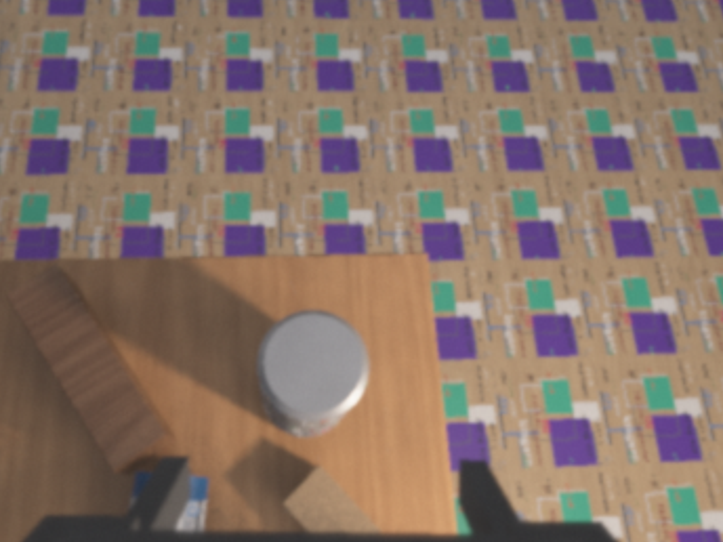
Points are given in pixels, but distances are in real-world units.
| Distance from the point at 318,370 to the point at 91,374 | 16.5 centimetres |
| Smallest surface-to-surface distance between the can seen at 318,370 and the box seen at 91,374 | 6.6 centimetres |
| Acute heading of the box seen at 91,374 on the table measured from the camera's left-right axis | 52° |
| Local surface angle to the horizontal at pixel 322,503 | 0° |
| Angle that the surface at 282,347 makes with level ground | 1° |
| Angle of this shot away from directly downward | 20° |
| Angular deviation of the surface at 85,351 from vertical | 90° |
